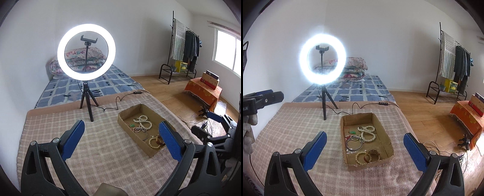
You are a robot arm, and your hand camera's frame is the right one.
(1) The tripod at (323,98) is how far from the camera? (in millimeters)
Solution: 506 millimeters
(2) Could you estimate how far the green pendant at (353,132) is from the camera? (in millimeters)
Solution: 420 millimeters
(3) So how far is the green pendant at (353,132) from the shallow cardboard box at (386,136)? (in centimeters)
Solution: 15.8 centimeters
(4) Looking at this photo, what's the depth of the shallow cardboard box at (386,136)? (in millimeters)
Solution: 344 millimeters
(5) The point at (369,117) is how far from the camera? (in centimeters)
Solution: 48.1 centimeters
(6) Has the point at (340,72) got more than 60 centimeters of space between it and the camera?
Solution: no
